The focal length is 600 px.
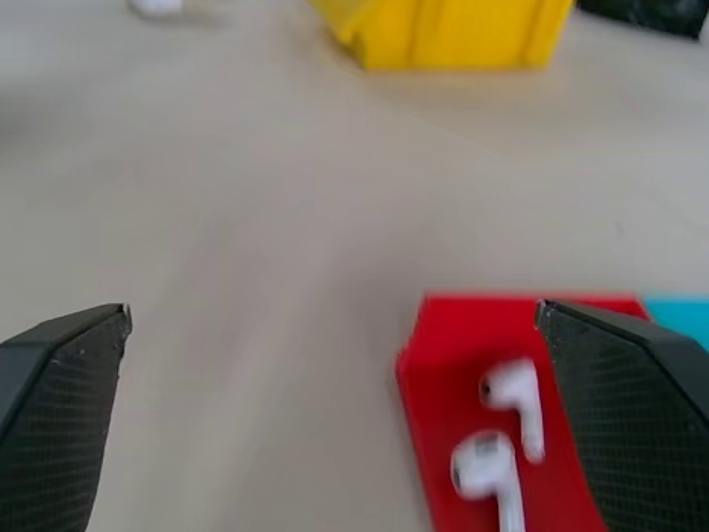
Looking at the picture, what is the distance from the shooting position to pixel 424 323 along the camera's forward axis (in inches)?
7.89

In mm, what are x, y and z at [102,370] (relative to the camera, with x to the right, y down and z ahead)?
(-38, 16, 87)

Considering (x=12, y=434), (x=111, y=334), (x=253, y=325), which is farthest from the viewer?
(x=253, y=325)

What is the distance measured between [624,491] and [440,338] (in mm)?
128

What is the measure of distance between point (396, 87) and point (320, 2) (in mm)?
82

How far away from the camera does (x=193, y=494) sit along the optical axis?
165 mm

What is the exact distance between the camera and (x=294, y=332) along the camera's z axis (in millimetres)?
218

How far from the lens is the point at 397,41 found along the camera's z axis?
39.4cm

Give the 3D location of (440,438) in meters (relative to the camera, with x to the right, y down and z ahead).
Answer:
(0.027, 0.055, 0.191)

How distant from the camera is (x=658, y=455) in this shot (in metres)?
0.07

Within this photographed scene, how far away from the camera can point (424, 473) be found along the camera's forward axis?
181 mm

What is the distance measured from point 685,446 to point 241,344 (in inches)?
6.42

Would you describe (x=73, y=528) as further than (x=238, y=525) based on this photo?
No

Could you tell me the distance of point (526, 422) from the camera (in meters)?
0.20

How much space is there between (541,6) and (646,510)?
39.6cm

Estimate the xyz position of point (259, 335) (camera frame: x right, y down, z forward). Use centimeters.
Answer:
(-3.5, 2.5, 21.5)

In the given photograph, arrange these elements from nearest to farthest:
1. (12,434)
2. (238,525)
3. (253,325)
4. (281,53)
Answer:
(12,434) → (238,525) → (253,325) → (281,53)

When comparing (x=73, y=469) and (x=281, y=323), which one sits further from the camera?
(x=281, y=323)

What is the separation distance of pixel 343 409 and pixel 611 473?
0.12 meters

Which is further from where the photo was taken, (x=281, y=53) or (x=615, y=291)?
(x=281, y=53)

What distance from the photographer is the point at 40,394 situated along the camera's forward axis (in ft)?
0.21

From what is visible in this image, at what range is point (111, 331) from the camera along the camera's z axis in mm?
93
